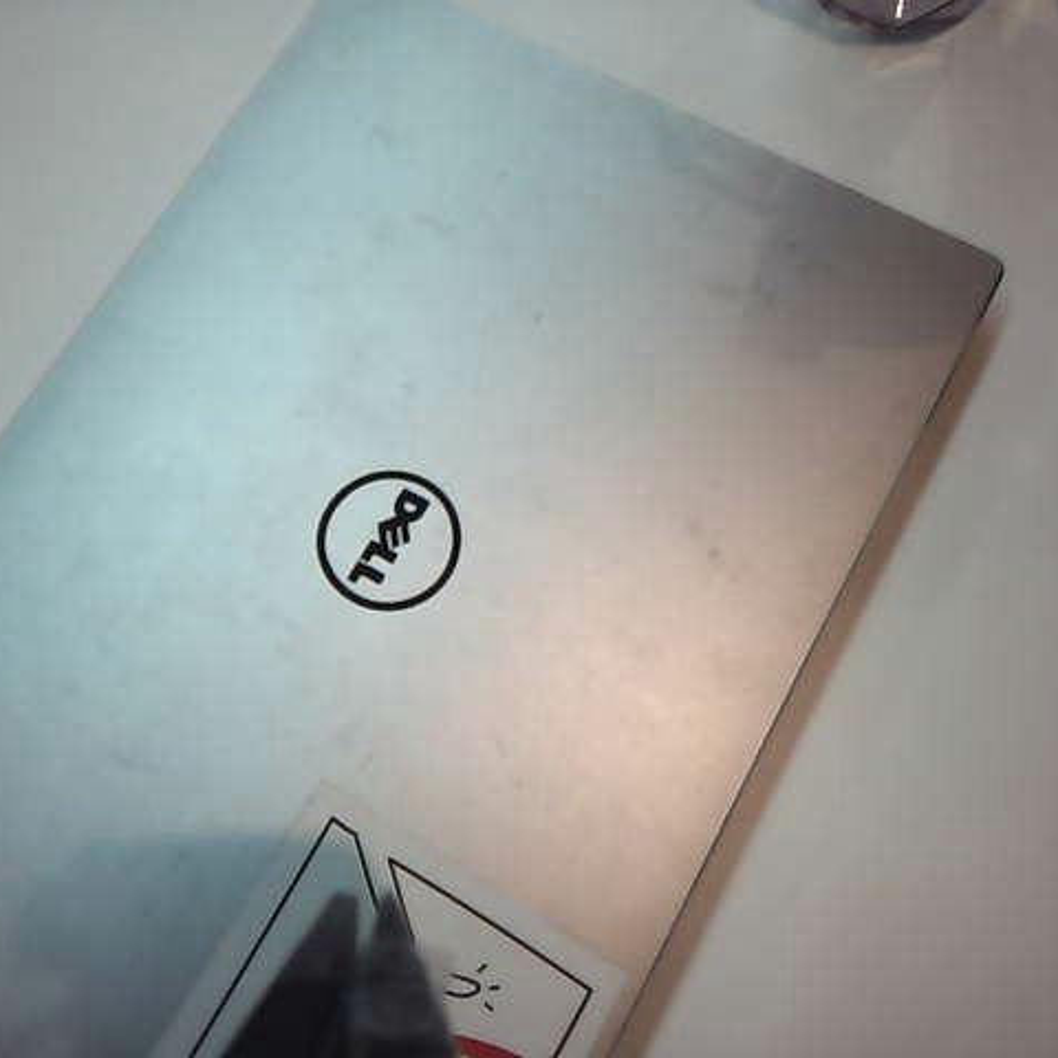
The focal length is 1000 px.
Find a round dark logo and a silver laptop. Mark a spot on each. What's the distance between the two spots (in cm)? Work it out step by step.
Round dark logo: at (386, 534), depth ≈ 27.7 cm
Silver laptop: at (446, 486), depth ≈ 28.0 cm
Gap in the image plane ≈ 2.1 cm
Depth gap = 28.0 − 27.7 = 0.3 cm
Total distance = √(gap in the image plane² + depth gap²) = √(2.1² + 0.3²) = 2.1 cm
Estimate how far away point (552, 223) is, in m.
0.300
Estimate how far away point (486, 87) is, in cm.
31.4
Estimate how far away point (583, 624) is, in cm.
26.9
